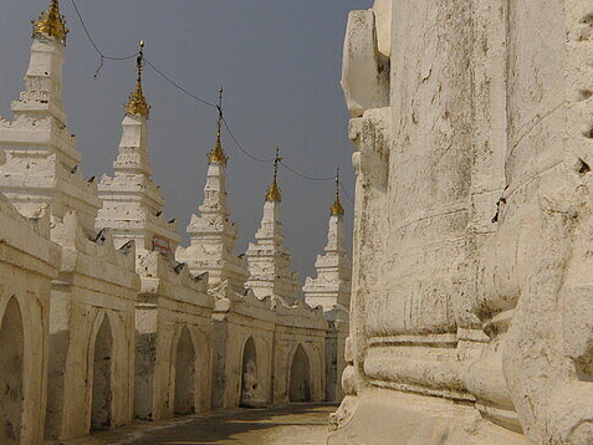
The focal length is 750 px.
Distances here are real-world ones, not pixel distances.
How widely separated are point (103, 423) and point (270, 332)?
858cm

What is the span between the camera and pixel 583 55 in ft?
9.34

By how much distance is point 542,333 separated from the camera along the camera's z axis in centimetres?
287

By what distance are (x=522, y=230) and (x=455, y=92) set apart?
266 cm

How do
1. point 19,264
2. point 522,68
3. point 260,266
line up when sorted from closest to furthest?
point 522,68, point 19,264, point 260,266

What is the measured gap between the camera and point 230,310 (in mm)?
15875

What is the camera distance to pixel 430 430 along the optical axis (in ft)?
17.4

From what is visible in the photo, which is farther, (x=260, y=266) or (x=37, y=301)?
(x=260, y=266)

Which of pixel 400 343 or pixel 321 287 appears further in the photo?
pixel 321 287

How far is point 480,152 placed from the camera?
564 cm

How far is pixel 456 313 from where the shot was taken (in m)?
5.23

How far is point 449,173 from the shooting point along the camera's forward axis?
5.86m

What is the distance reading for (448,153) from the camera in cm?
591

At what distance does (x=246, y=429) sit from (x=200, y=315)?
363 centimetres

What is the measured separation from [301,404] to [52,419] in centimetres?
1090

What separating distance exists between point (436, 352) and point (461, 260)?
2.41 ft

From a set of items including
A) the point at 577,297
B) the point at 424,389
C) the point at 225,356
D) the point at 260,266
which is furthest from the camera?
the point at 260,266

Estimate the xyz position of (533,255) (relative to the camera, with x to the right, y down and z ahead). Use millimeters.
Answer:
(1000, 140, 3092)

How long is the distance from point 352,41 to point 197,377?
7.80 meters

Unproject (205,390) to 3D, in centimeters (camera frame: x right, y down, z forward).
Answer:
(-174, 330, 1460)

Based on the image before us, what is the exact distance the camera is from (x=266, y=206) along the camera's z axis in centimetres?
2687

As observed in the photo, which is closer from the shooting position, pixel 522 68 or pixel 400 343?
pixel 522 68

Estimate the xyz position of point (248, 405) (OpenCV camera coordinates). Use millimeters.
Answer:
(-1072, 4157, 16834)
